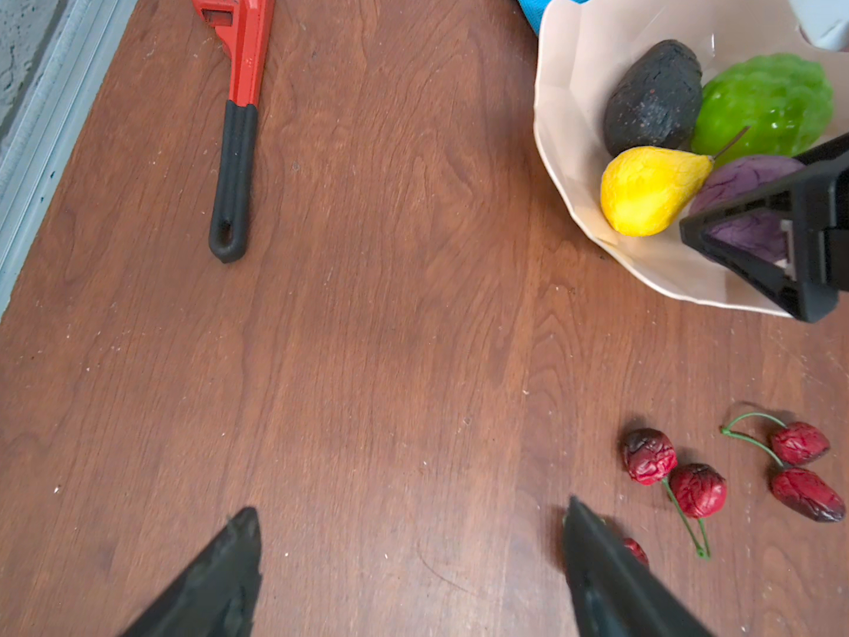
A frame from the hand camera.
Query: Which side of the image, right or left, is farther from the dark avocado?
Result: left
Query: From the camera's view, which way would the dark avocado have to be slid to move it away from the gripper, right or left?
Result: right
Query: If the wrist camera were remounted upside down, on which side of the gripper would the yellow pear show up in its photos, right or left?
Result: left
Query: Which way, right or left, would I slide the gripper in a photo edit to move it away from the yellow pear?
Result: left
